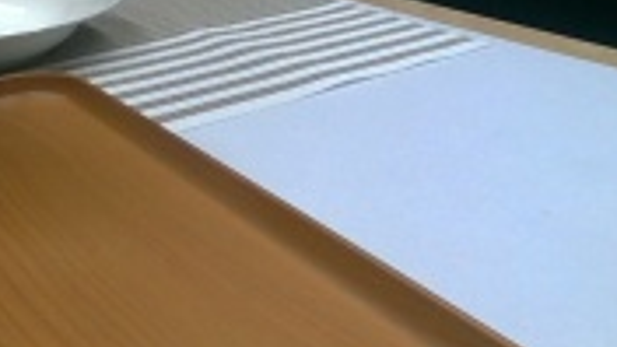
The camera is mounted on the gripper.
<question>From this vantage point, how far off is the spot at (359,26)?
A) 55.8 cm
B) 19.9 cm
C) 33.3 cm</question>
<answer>A)</answer>
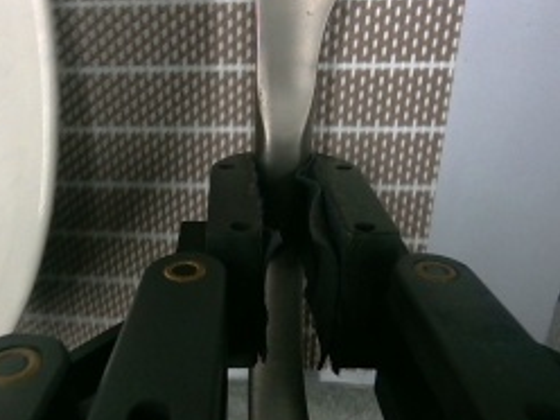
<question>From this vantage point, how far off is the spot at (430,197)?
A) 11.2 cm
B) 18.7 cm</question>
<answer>A)</answer>
